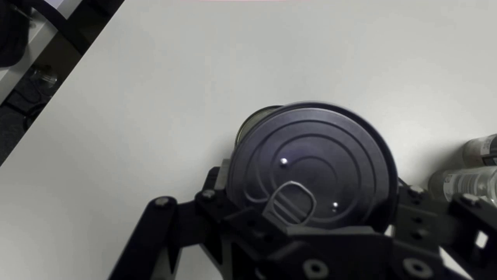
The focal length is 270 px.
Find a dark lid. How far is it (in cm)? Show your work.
Pixel: (313, 154)
Opposite edges: (231, 158), (396, 172)
Span in the image = sqrt((396 - 231)**2 + (172 - 158)**2) = 166 px
Physical span ~ 8.2 cm
Depth = focal length * physical span / span in the image = 270 * 8.2 / 166 = 13.3 cm
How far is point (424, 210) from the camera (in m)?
0.10
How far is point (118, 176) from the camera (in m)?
0.37
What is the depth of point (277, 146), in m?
0.14
